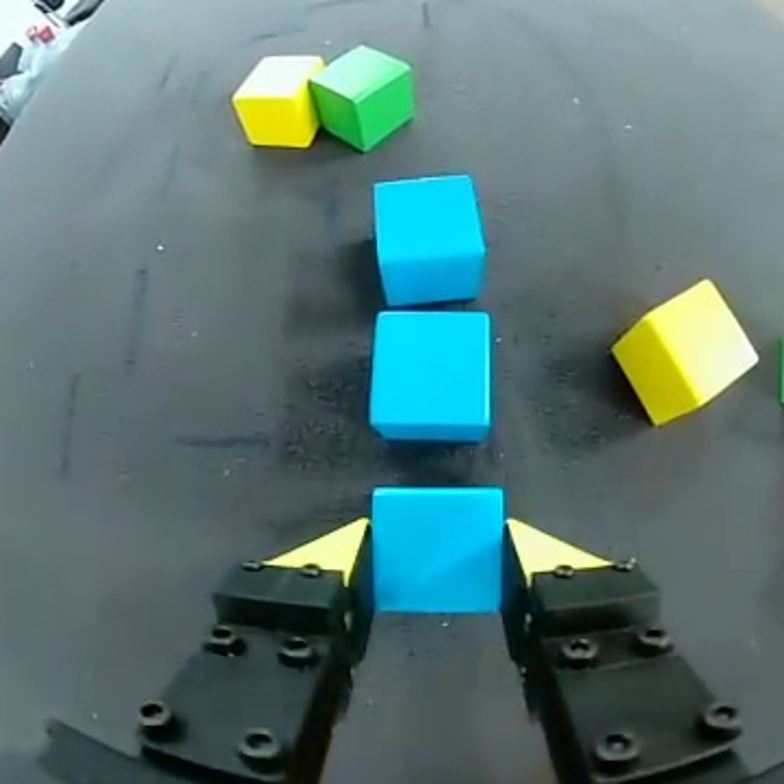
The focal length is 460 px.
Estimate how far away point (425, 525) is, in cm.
10.0
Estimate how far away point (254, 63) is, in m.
0.203
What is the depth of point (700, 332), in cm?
11.6
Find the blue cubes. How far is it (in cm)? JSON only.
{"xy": [432, 373], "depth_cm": 11.4}
